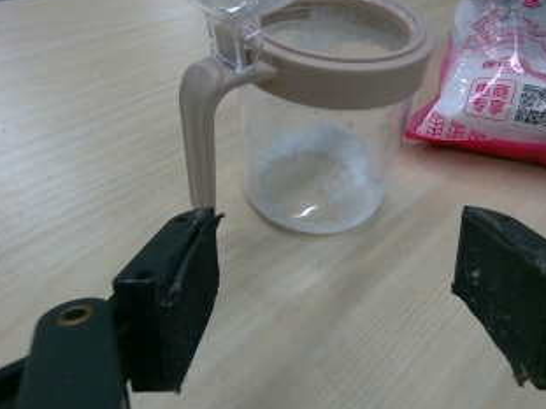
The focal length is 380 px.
[INFO] depth reading for the surface at (466, 153) (m): 0.238
[INFO] depth margin the surface at (41, 206) over the surface at (350, 192) (m): 0.032
[INFO] greater camera distance (the surface at (355, 41), the surface at (204, 85)): surface at (355, 41)
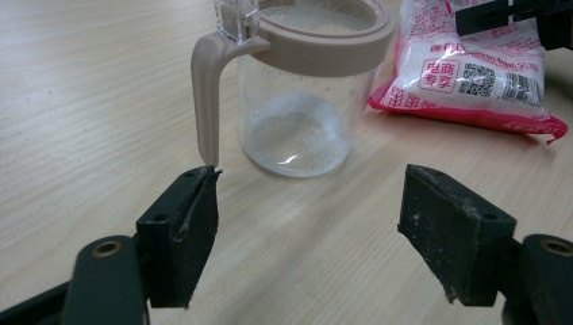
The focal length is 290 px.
[INFO] depth reading for the surface at (220, 148) (m): 0.199
[INFO] depth margin the surface at (311, 132) over the surface at (435, 197) (m): 0.078
[INFO] greater camera distance (the surface at (68, 144), the surface at (497, 241)): surface at (68, 144)
